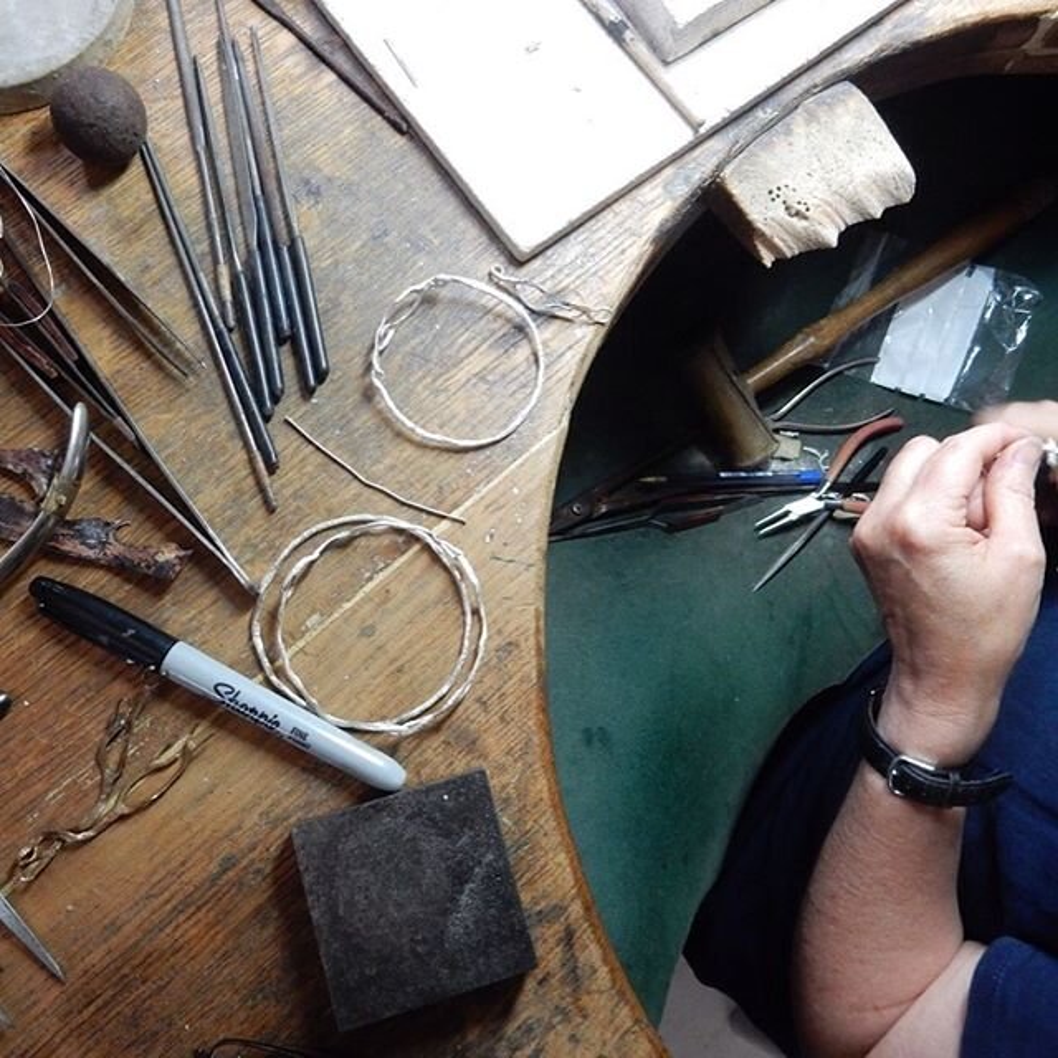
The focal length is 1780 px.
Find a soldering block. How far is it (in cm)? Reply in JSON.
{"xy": [412, 900], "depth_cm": 55.0}
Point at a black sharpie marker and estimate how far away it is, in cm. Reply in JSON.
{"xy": [212, 680], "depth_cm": 56.5}
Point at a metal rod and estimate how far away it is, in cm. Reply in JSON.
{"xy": [248, 202], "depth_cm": 60.4}
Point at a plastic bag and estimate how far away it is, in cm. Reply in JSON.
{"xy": [944, 333], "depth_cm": 87.5}
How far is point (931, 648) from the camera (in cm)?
60.9
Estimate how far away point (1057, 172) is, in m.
0.88
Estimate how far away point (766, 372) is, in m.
0.84
